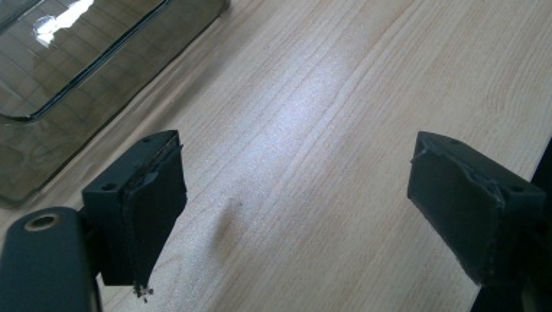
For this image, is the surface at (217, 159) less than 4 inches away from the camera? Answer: no
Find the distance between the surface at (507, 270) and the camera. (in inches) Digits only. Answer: 2.7
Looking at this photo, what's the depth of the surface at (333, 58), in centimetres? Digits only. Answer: 15.9
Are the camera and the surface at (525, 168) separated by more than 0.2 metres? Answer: no
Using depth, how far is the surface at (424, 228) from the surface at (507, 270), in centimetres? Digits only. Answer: 5.8
